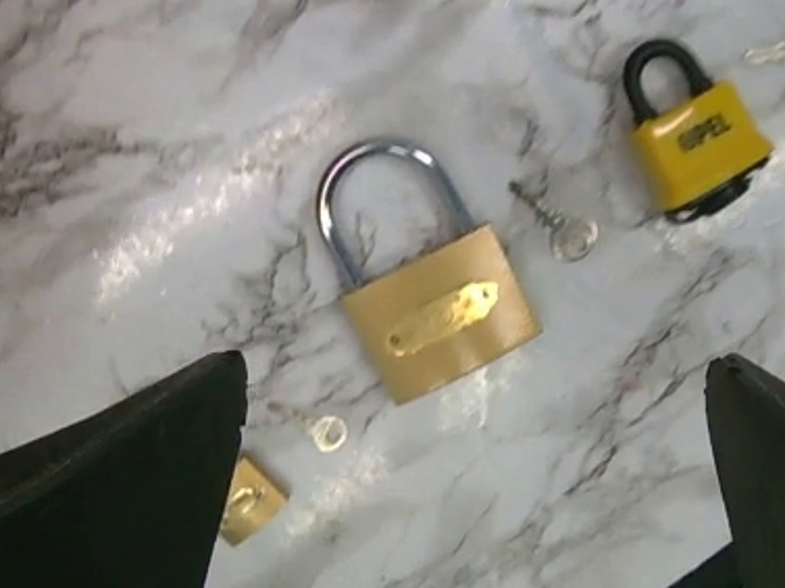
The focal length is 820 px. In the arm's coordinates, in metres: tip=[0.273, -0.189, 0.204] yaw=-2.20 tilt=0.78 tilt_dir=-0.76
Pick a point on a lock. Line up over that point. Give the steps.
Lock: at (450, 309)
Where the gripper would land: (438, 271)
Error right in the picture ~ 0.004 m
Error up in the picture ~ -0.016 m
Picture right, in the arm's axes = (cos(yaw), sin(yaw)) = (cos(-2.20), sin(-2.20)) = (-0.589, -0.808)
Picture up, in the arm's axes = (-sin(yaw), cos(yaw)) = (0.808, -0.589)
Move = error right * picture right + error up * picture up = 0.004 * (-0.589, -0.808) + (-0.016) * (0.808, -0.589) = (-0.015, 0.006) m
Target = tip + move = (0.273, -0.189) + (-0.015, 0.006) = (0.258, -0.183) m
Distance to move = sqrt((-0.015)**2 + 0.006**2) = 0.016 m
Lined up already (within 0.02 m)? 0.016 < 0.02, so yes
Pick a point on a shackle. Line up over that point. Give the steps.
Shackle: at (400, 149)
Where the gripper would land: (438, 271)
Error right in the picture ~ -0.014 m
Error up in the picture ~ 0.048 m
Picture right, in the arm's axes = (cos(yaw), sin(yaw)) = (cos(-2.20), sin(-2.20)) = (-0.589, -0.808)
Picture up, in the arm's axes = (-sin(yaw), cos(yaw)) = (0.808, -0.589)
Move = error right * picture right + error up * picture up = -0.014 * (-0.589, -0.808) + 0.048 * (0.808, -0.589) = (0.047, -0.017) m
Target = tip + move = (0.273, -0.189) + (0.047, -0.017) = (0.320, -0.206) m
Distance to move = sqrt(0.047**2 + (-0.017)**2) = 0.050 m
Lined up already (within 0.02 m)? 0.050 >= 0.02, so no
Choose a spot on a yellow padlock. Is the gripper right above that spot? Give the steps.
Yellow padlock: at (700, 149)
Where the gripper would land: (438, 271)
Error right in the picture ~ 0.100 m
Error up in the picture ~ 0.046 m
Picture right, in the arm's axes = (cos(yaw), sin(yaw)) = (cos(-2.20), sin(-2.20)) = (-0.589, -0.808)
Picture up, in the arm's axes = (-sin(yaw), cos(yaw)) = (0.808, -0.589)
Move = error right * picture right + error up * picture up = 0.100 * (-0.589, -0.808) + 0.046 * (0.808, -0.589) = (-0.022, -0.108) m
Target = tip + move = (0.273, -0.189) + (-0.022, -0.108) = (0.251, -0.297) m
Distance to move = sqrt((-0.022)**2 + (-0.108)**2) = 0.110 m
Lined up (within 0.02 m)? 0.110 >= 0.02, so no
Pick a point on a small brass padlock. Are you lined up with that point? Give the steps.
Small brass padlock: at (257, 499)
Where the gripper would land: (438, 271)
Error right in the picture ~ -0.075 m
Error up in the picture ~ -0.092 m
Picture right, in the arm's axes = (cos(yaw), sin(yaw)) = (cos(-2.20), sin(-2.20)) = (-0.589, -0.808)
Picture up, in the arm's axes = (-sin(yaw), cos(yaw)) = (0.808, -0.589)
Move = error right * picture right + error up * picture up = -0.075 * (-0.589, -0.808) + (-0.092) * (0.808, -0.589) = (-0.030, 0.115) m
Target = tip + move = (0.273, -0.189) + (-0.030, 0.115) = (0.243, -0.074) m
Distance to move = sqrt((-0.030)**2 + 0.115**2) = 0.119 m
Lined up (within 0.02 m)? 0.119 >= 0.02, so no
